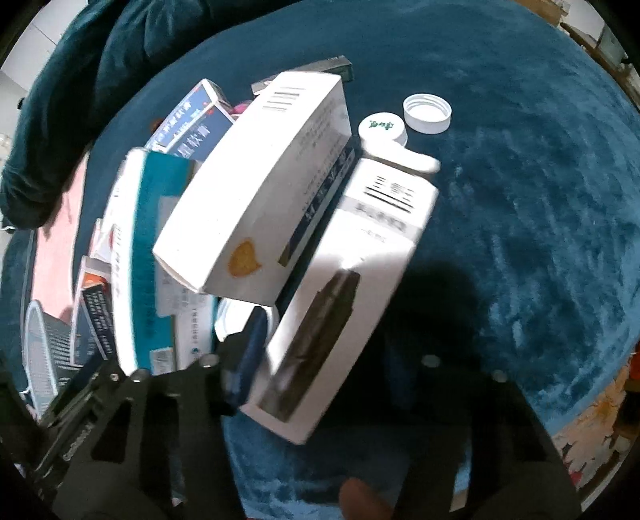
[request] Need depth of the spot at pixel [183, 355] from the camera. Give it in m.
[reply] 0.130m.
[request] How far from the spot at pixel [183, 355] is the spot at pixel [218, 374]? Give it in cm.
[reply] 7.8cm.
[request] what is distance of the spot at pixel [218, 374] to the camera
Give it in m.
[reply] 0.075m.
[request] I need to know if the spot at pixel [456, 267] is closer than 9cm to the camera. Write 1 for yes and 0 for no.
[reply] 0
